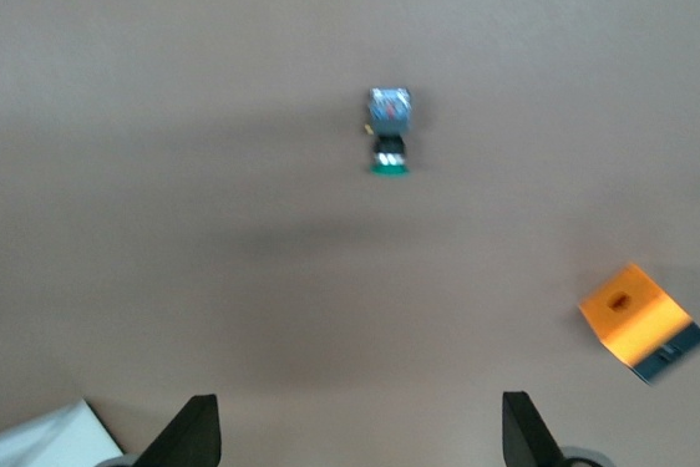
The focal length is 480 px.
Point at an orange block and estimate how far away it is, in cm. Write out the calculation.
Location: (639, 324)
Edge pixels: (609, 351), (670, 297)
Apparent size = sqrt((670 - 609)**2 + (351 - 297)**2) = 81 px
True size ~ 7.1 cm
Distance from the camera = focal length * true size / apparent size = 480 * 7.1 / 81 = 42.1 cm
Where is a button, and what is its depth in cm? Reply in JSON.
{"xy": [390, 131], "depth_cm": 43.7}
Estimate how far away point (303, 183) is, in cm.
47.8
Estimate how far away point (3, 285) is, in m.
0.534
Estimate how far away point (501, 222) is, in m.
0.481
